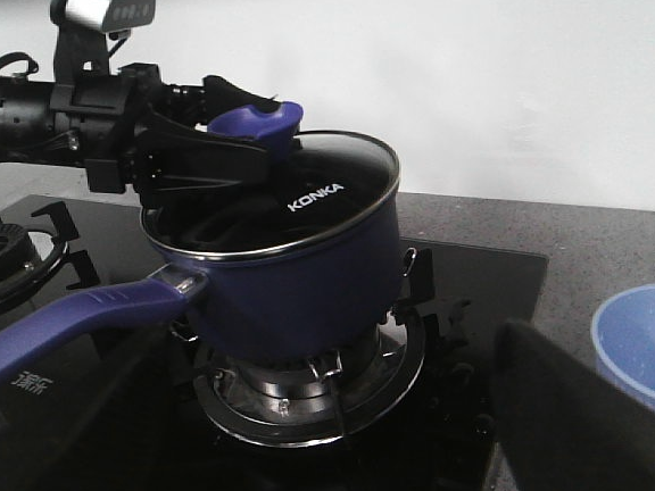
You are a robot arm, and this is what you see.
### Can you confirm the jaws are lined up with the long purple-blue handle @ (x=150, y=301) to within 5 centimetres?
No.

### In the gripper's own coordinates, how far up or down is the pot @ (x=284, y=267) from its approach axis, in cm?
Down by 5.6 centimetres.

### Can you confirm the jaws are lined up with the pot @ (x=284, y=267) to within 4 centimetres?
No.

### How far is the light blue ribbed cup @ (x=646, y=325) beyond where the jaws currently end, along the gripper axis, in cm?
15.4 centimetres.

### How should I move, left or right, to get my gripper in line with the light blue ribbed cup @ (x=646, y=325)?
Right.

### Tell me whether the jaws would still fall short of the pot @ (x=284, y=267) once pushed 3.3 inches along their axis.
Yes.

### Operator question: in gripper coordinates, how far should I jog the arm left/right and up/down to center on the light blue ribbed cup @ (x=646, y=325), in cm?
Right by 16.3 centimetres; down by 8.9 centimetres.

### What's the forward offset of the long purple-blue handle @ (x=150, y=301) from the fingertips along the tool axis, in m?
0.145 metres.

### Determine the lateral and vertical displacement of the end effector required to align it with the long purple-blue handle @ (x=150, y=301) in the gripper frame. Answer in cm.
Left by 9.1 centimetres; down by 6.8 centimetres.

